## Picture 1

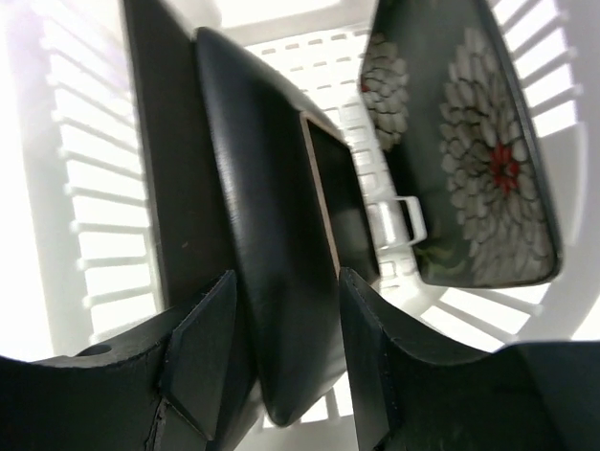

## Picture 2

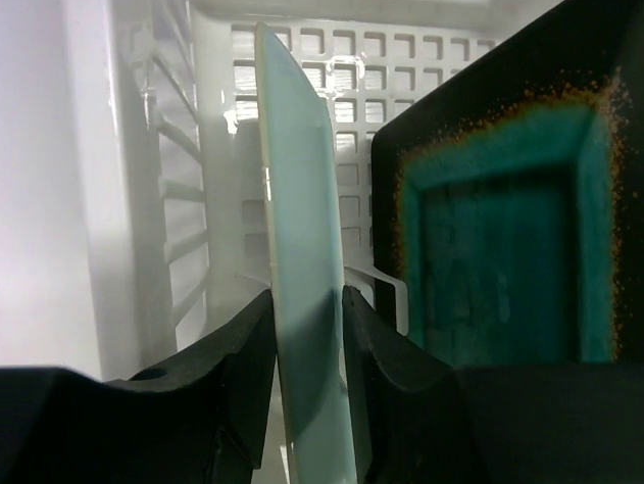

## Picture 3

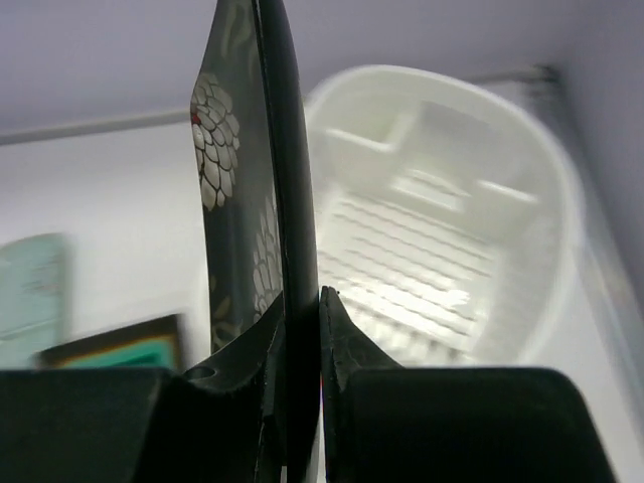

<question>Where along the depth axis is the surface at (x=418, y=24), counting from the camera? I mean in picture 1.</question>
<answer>The camera is 21.6 centimeters from the surface at (x=418, y=24).</answer>
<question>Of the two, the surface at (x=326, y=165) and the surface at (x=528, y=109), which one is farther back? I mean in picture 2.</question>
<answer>The surface at (x=326, y=165) is farther.</answer>
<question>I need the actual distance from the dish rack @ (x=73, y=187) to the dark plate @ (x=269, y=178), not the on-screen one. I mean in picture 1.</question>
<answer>They're about 13.2 centimeters apart.</answer>
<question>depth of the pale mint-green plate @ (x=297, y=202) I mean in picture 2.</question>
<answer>Around 14.6 centimeters.</answer>
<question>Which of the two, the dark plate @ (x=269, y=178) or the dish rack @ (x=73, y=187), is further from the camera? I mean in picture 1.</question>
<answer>The dish rack is farther.</answer>
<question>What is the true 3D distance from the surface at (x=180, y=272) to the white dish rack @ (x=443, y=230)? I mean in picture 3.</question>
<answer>~38.3 centimeters</answer>
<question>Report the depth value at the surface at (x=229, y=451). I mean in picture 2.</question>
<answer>Estimated at 7.6 centimeters.</answer>
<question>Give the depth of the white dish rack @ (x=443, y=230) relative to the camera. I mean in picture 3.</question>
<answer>About 55.7 centimeters from the camera.</answer>
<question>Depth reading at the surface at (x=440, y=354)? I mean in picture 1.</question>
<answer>6.8 centimeters, roughly.</answer>
